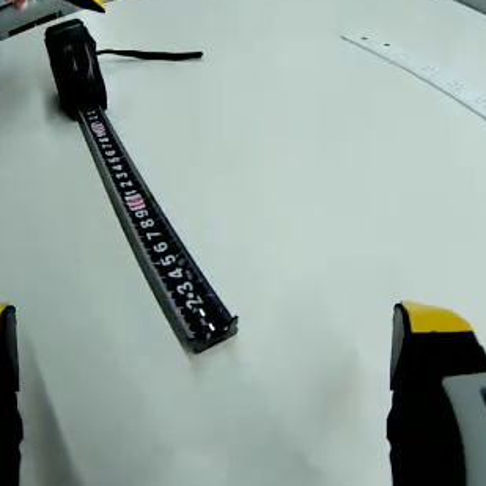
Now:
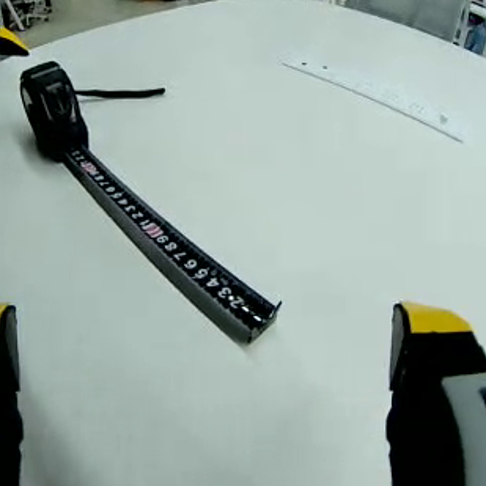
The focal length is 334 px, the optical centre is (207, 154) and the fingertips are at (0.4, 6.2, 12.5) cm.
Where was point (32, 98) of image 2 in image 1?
[52, 54]
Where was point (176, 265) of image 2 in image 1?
[144, 246]
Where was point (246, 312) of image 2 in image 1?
[200, 316]
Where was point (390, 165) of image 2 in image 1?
[441, 165]
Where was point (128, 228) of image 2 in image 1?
[113, 197]
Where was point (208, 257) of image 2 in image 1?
[180, 243]
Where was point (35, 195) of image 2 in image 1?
[47, 152]
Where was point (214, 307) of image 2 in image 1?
[167, 305]
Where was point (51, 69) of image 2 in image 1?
[72, 27]
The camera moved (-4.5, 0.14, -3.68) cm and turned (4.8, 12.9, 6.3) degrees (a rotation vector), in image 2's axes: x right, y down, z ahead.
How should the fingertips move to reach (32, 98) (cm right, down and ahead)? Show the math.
Match in image 1: (52, 54)
Lens distortion: large, but it mostly cancels out here
Without the rotation = (52, 54) rotated by (-4.8, -12.9, -6.3) degrees = (-58, 95)
Parallax in x = -58 - 32 = -90 px
Pixels from centre = -58 - 207 = -265 px
Depth = (focal length * move right - pixels from centre * move ahead) / parallax = (334 * (-4.5) - (-265) * (-3.68)) / (-90) = (-1503 - 975.2) / (-90) = -2478.2 / (-90) = 27.5 cm
Right of the camera: about -16.1 cm
Down from the camera: about -5.3 cm
Offset = (right, down, depth) - fingertips = (-16.1, -5.3, 27.5) - (0.4, 6.2, 12.5) = (-16.5, -11.5, 15.0) cm
Would the fingertips close on that exact spot? no
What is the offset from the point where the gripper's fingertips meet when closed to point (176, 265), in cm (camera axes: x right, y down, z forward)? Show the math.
Match in image 1: (144, 246)
Lens distortion: small
Without the rotation = (144, 246) rotated by (-4.8, -12.9, -6.3) degrees = (72, 296)
Parallax in x = 72 - 176 = -104 px
Pixels from centre = 72 - 207 = -135 px
Depth = (focal length * move right - pixels from centre * move ahead) / parallax = (334 * (-4.5) - (-135) * (-3.68)) / (-104) = (-1503 - 496.8) / (-104) = -1999.8 / (-104) = 19.2 cm
Right of the camera: about -1.8 cm
Down from the camera: about 6.6 cm
Offset = (right, down, depth) - fingertips = (-1.8, 6.6, 19.2) - (0.4, 6.2, 12.5) = (-2.2, 0.4, 6.7) cm
Would the fingertips close on that exact spot? no
